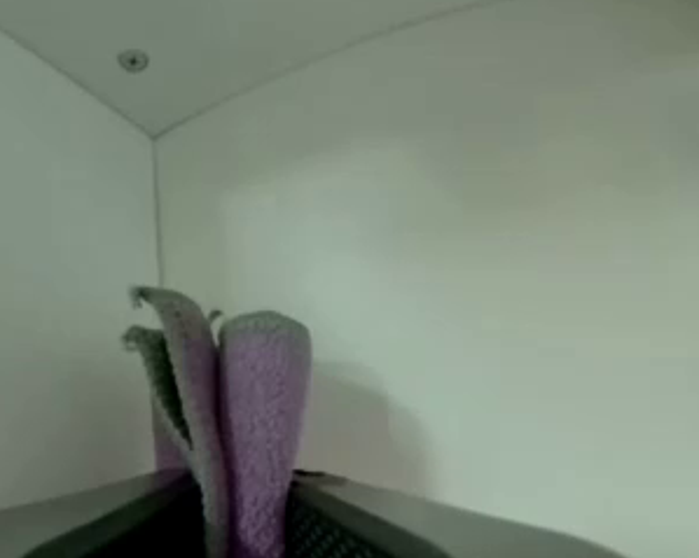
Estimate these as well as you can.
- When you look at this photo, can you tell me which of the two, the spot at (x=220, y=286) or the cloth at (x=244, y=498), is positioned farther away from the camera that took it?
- The spot at (x=220, y=286)
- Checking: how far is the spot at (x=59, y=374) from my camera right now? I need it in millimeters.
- 103mm
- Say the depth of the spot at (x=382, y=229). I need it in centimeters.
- 16.4cm
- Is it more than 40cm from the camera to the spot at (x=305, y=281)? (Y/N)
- N
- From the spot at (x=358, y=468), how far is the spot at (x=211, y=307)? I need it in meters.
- 0.107m
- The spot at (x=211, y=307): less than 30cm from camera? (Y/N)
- Y
